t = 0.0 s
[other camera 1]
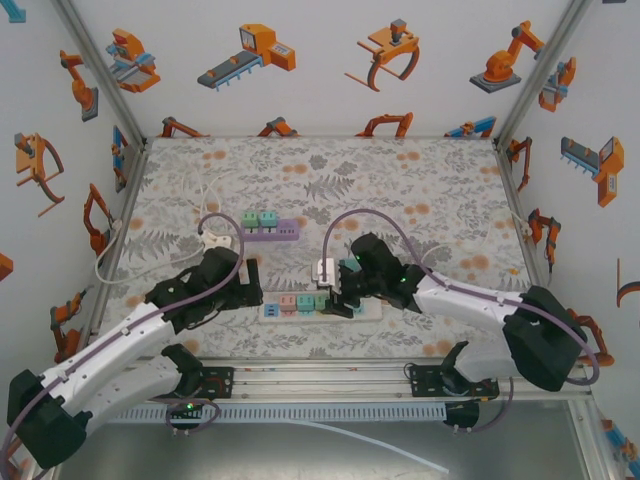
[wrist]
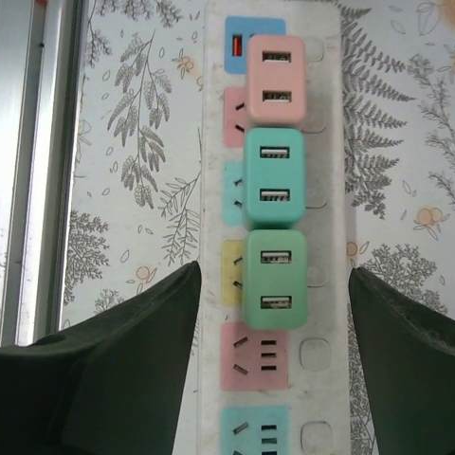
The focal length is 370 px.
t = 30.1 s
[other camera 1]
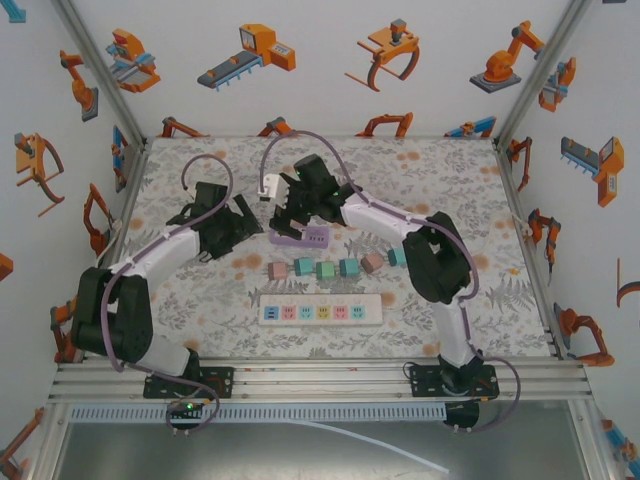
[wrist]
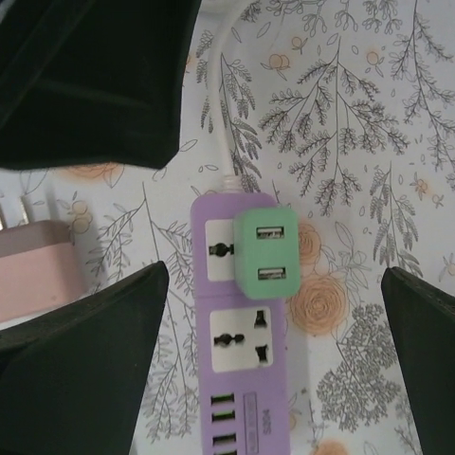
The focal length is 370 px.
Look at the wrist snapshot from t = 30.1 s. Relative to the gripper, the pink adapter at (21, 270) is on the left.
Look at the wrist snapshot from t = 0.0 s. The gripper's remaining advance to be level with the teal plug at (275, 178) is 32 mm.
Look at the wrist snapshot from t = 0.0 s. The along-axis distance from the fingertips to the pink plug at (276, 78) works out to 68 mm.
